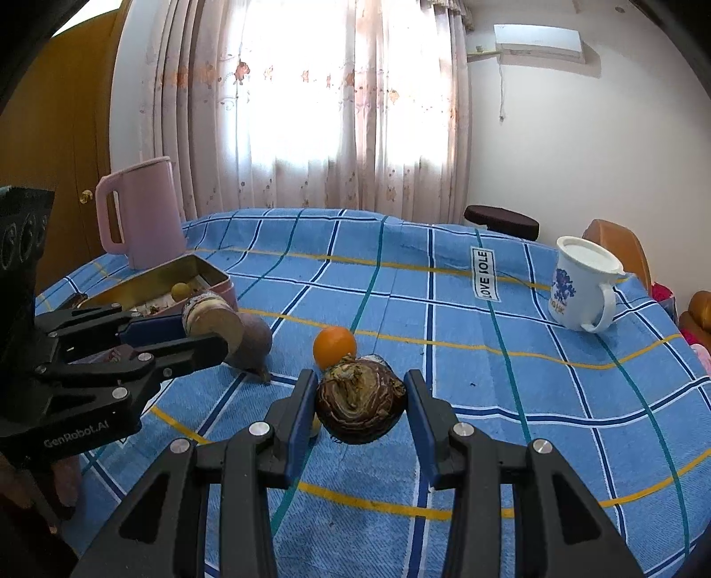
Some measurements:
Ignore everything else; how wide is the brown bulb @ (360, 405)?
Around 37 mm
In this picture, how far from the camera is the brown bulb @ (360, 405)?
Around 101 mm
